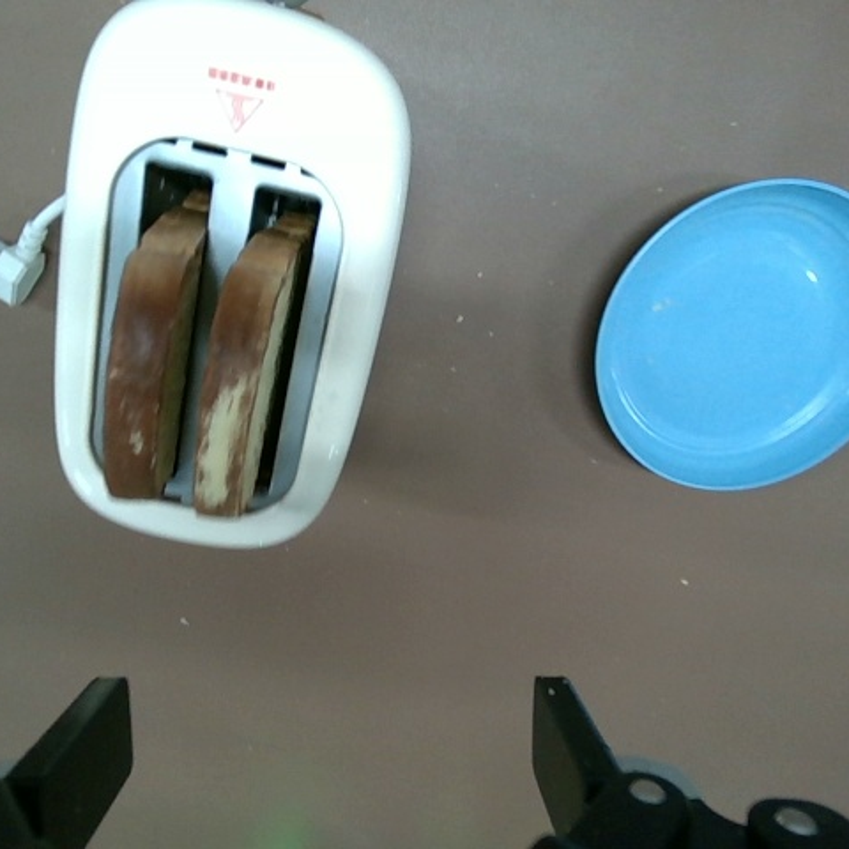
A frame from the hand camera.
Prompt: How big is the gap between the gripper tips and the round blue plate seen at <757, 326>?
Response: Around 15.6in.

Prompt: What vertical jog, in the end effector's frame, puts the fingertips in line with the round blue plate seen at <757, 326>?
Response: 4.2in up.

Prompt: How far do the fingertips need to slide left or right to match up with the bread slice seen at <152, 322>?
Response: 2.5in to the left.

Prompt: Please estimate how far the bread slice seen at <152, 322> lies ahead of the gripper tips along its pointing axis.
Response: Around 2.6in.

